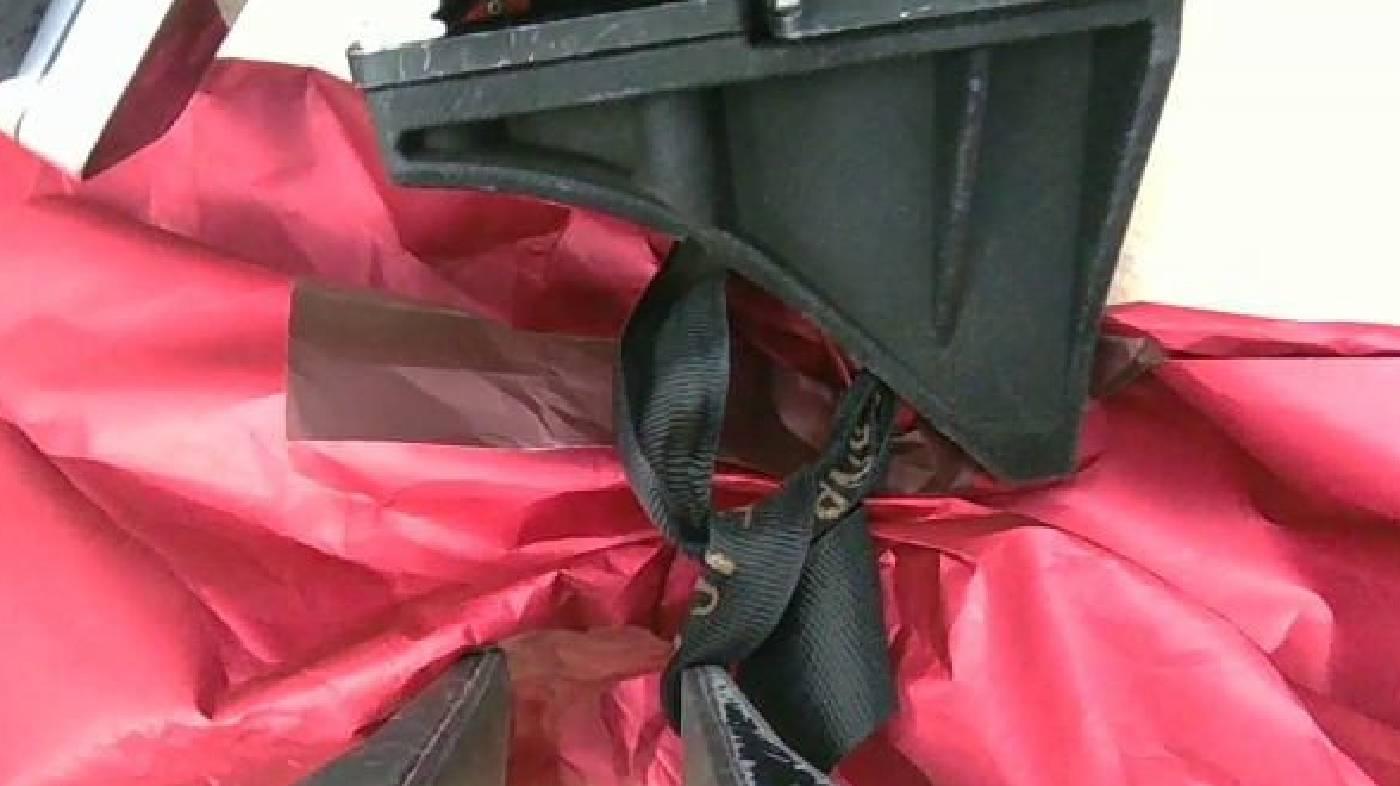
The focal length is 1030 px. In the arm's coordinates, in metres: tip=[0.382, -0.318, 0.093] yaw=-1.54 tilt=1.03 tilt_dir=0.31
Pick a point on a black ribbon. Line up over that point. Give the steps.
Black ribbon: pixel (765, 584)
Going straight down, the gripper lands at: (648, 680)
Offset right in the picture ~ 0.026 m
Offset up in the picture ~ 0.014 m
Picture right, in the arm's axes = (cos(yaw), sin(yaw)) = (cos(-1.54), sin(-1.54)) = (0.031, -1.000)
Picture up, in the arm's axes = (-sin(yaw), cos(yaw)) = (1.000, 0.031)
Move = offset right * picture right + offset up * picture up = 0.026 * (0.031, -1.000) + 0.014 * (1.000, 0.031) = (0.015, -0.026) m
Goal = tip + move = (0.382, -0.318) + (0.015, -0.026) = (0.397, -0.344) m
Length of the move = sqrt(0.015**2 + (-0.026)**2) = 0.030 m
Lined up to begin with (within 0.02 m)? 0.030 >= 0.02, so no
